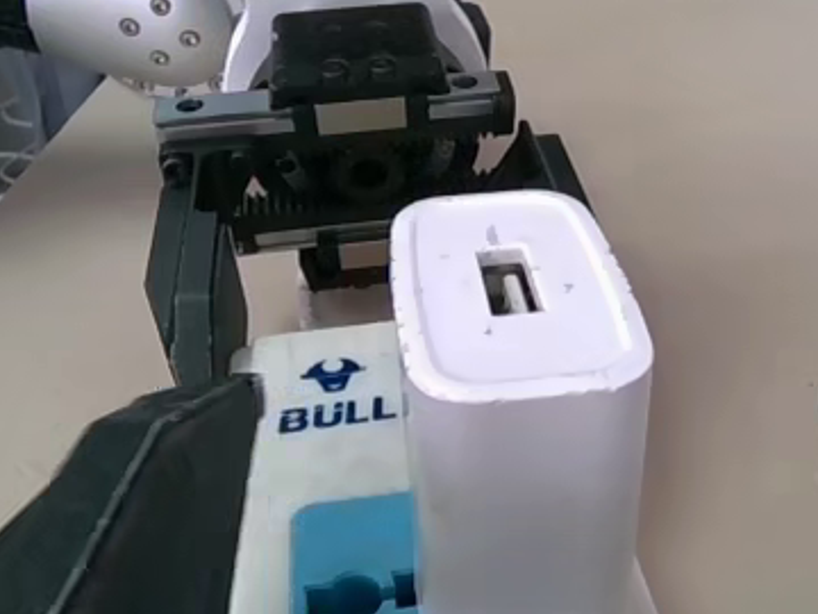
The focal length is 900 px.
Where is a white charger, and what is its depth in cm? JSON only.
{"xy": [519, 319], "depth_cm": 9.8}
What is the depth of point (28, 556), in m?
0.062
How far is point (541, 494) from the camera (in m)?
0.095
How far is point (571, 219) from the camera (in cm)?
11.4
